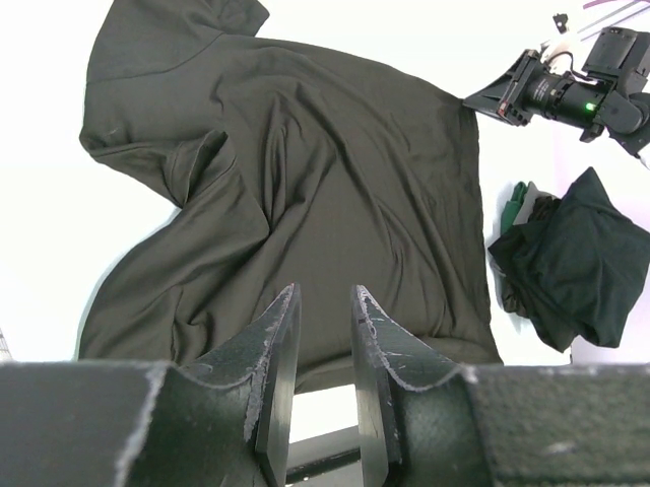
Prompt: What is the depth gap between the gripper fingertips and the black fabric at 319,167, along the approach direction only?
a: 24 inches b: 6 inches c: 49 inches d: 12 inches
Response: d

